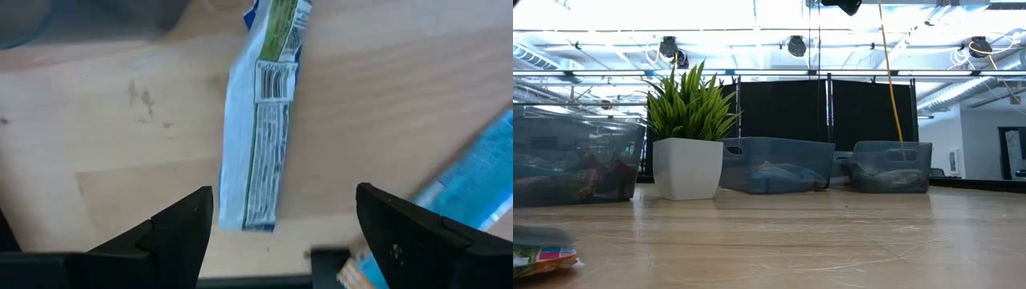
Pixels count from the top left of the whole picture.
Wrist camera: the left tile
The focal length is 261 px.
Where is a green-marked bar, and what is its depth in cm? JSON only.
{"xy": [260, 144], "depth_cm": 12.7}
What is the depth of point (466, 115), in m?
0.14
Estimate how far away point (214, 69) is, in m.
0.14
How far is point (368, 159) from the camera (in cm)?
15.0
